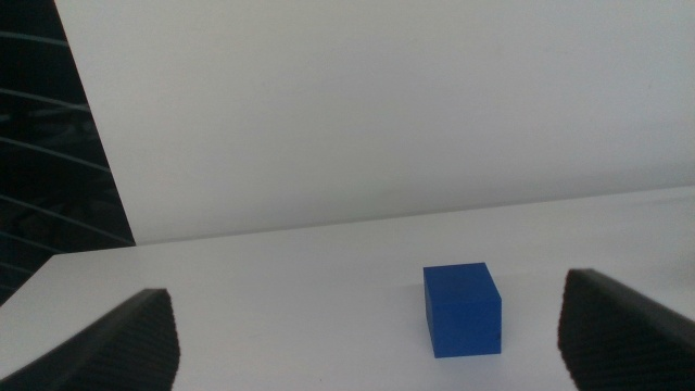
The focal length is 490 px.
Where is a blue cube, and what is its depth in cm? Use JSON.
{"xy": [462, 294], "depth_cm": 35.9}
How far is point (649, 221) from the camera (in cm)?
52.4
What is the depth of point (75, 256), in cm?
60.1
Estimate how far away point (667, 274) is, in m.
0.438
